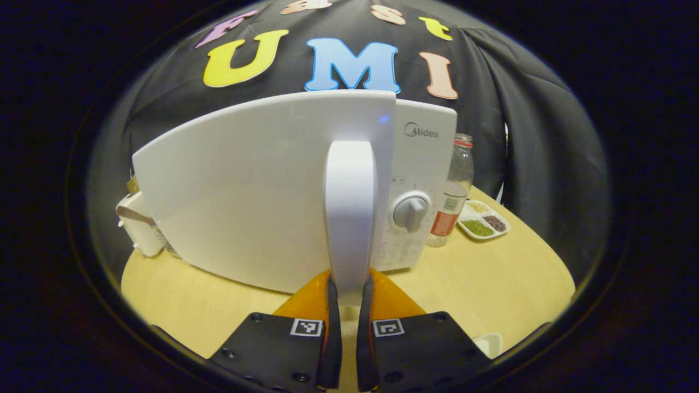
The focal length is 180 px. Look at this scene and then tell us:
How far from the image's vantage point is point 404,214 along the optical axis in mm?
171

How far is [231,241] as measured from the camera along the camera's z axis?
13.0cm

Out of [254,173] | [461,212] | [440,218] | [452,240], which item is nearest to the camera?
[254,173]

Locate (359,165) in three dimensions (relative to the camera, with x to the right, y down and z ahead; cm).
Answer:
(0.4, -1.6, 7.0)

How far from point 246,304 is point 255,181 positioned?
22.5 centimetres

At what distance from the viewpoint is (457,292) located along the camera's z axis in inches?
7.63

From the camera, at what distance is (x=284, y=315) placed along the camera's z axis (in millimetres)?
66

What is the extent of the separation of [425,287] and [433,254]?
0.278 ft

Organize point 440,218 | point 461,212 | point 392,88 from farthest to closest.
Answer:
point 392,88 → point 461,212 → point 440,218

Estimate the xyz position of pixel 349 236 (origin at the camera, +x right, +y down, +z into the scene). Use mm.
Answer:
(0, 19, 74)

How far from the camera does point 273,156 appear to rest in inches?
3.38

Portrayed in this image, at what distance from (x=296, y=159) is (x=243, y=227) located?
0.267 feet

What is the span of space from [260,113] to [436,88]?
78.0 cm

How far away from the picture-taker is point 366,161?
7.0 centimetres

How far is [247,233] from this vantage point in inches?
4.83

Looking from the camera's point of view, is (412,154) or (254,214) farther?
(412,154)

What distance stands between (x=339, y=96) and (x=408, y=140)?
0.084 metres

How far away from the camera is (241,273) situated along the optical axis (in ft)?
0.532

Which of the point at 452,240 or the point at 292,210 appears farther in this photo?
the point at 452,240

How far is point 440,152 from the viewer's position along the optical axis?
0.142 m

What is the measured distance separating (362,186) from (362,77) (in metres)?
0.632

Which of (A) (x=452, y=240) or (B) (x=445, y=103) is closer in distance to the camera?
(A) (x=452, y=240)

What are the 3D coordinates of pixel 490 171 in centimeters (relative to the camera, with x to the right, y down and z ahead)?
(76.2, -16.8, 68.8)
